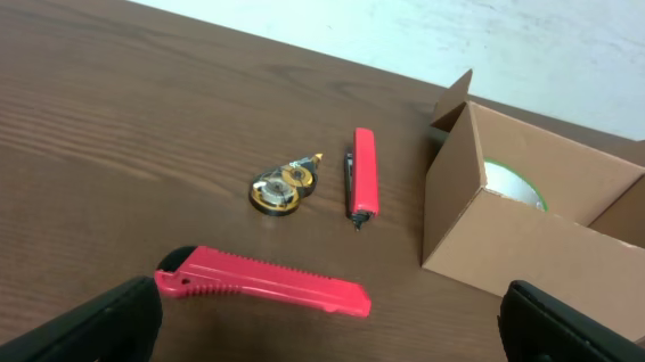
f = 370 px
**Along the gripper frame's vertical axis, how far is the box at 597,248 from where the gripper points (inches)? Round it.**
3 down

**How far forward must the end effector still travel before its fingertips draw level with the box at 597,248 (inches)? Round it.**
5

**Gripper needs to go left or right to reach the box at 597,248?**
right

